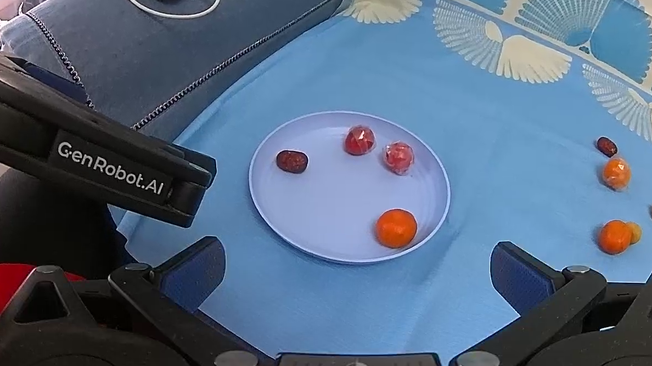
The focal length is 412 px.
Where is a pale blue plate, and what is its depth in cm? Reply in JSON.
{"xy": [318, 218], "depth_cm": 38.9}
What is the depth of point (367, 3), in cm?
75.4
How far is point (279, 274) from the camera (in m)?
0.341
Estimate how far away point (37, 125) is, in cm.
9.5
